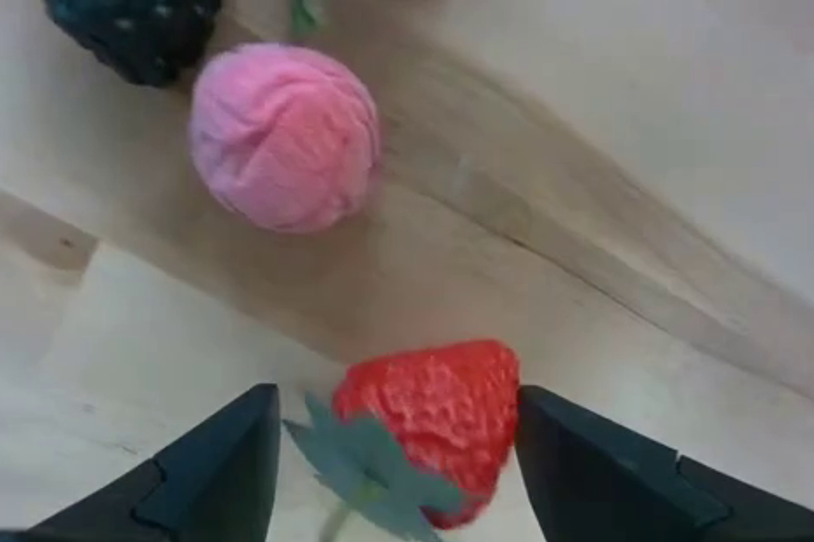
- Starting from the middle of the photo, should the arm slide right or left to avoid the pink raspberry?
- Right
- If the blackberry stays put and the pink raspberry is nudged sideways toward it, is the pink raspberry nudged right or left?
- Left
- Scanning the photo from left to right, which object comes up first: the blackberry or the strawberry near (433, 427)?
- The blackberry
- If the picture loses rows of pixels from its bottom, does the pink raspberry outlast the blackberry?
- No
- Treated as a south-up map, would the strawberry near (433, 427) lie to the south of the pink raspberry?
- No
